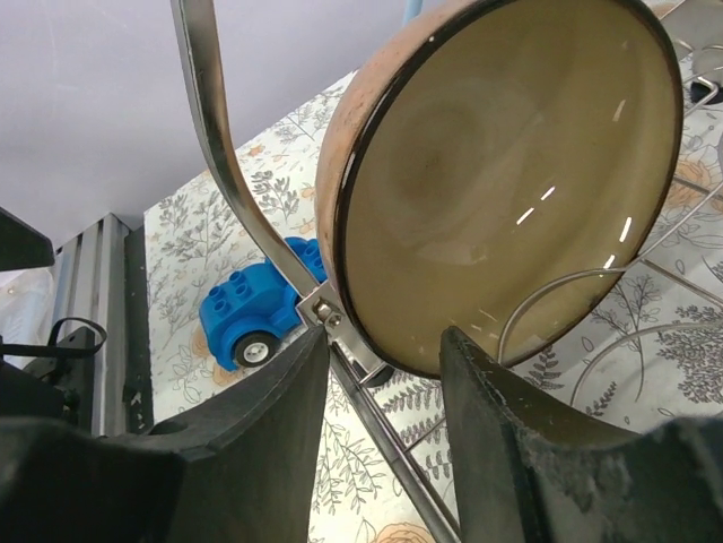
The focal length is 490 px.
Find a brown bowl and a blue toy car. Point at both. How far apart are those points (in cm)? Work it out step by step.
Brown bowl: pixel (502, 140), depth ~ 18.9 cm
Blue toy car: pixel (249, 316), depth ~ 29.7 cm
Difference across the image ~ 14.9 cm
Depth difference = 29.7 - 18.9 = 10.8 cm
Distance = sqrt(difference across the image**2 + depth difference**2) = sqrt(14.9**2 + 10.8**2) = 18.4 cm
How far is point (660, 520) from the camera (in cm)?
3.5
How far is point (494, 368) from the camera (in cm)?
10.7
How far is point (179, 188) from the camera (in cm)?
58.5
